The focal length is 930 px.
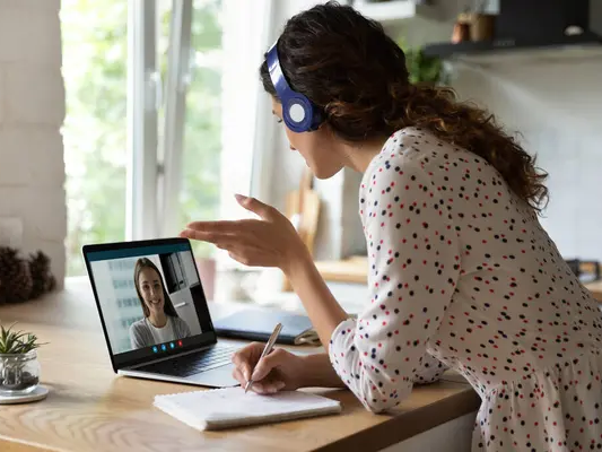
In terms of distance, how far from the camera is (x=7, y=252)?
2.45 m

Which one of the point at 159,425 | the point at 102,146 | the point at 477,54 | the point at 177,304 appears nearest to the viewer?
the point at 159,425

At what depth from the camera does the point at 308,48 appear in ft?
4.75

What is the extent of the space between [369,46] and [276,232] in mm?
333

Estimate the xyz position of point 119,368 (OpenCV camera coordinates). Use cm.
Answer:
(-30, 24, 154)

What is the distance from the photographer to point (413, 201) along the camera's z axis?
4.08ft

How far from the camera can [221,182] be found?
12.3 ft

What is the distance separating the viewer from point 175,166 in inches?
133

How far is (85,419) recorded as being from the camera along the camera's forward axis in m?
1.26

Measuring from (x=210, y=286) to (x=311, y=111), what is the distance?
5.50ft

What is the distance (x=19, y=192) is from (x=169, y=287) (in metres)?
1.02

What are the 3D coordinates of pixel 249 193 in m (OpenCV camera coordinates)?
(-0.22, -0.14, 3.96)

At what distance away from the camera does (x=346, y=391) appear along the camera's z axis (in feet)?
4.80

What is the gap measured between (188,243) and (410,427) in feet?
2.21

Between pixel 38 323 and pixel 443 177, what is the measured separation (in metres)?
1.13

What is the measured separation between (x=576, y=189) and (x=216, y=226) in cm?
255

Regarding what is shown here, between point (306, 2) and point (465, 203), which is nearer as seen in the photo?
point (465, 203)

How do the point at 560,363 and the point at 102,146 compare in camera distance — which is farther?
the point at 102,146

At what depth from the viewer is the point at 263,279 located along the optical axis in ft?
13.0

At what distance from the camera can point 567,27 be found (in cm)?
344

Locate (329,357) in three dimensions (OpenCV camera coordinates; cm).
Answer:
(4, 20, 144)

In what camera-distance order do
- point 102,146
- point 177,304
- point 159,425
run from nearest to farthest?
point 159,425
point 177,304
point 102,146

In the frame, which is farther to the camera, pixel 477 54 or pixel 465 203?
pixel 477 54
